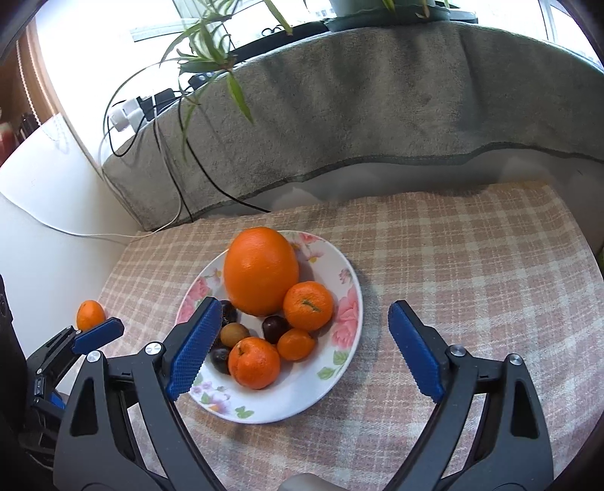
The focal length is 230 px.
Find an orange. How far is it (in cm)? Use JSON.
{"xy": [261, 264], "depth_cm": 16.9}
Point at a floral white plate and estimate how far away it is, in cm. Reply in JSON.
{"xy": [302, 382], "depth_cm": 13.7}
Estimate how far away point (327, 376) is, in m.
0.128
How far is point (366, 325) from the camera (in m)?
0.171
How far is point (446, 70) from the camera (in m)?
0.140
